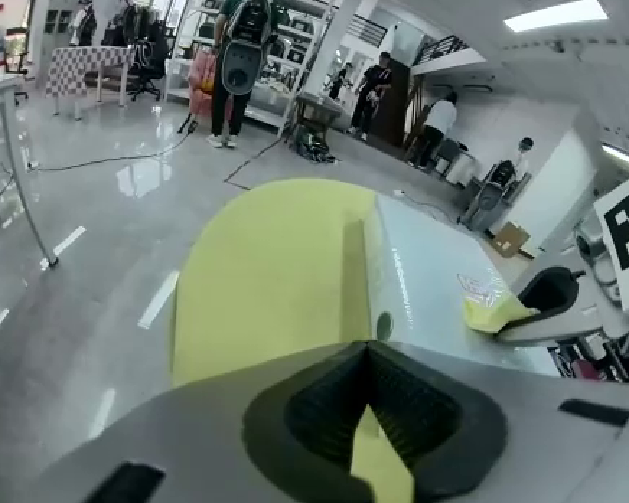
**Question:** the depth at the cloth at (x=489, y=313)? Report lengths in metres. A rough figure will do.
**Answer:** It's about 0.16 m away.

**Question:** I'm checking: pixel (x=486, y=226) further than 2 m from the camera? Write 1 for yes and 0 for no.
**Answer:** 1

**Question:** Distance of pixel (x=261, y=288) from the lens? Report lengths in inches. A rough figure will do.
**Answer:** I'd estimate 8 in.

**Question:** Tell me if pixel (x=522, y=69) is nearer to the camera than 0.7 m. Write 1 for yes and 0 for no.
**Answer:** 0

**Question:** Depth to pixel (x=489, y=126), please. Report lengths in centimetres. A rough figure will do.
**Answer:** Looks like 307 cm.

